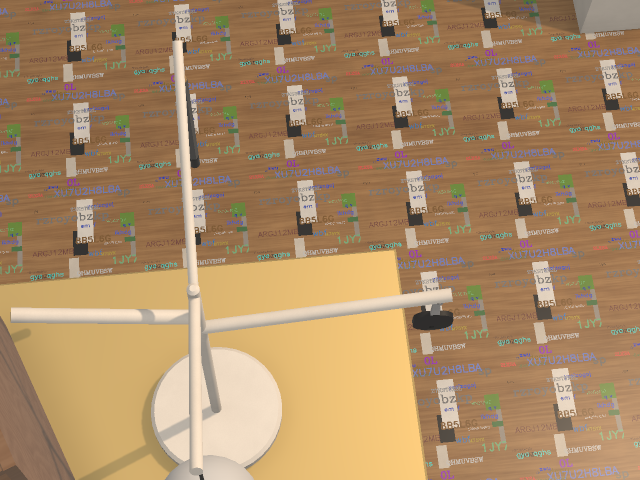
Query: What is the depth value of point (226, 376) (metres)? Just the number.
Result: 1.05
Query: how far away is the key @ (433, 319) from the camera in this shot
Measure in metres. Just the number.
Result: 0.89
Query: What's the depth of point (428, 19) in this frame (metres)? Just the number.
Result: 2.21
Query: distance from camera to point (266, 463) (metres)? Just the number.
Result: 1.04
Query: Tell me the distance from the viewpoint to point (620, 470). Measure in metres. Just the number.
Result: 1.90
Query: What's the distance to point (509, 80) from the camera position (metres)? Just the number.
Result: 2.16
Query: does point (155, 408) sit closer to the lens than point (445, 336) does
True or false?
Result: True.
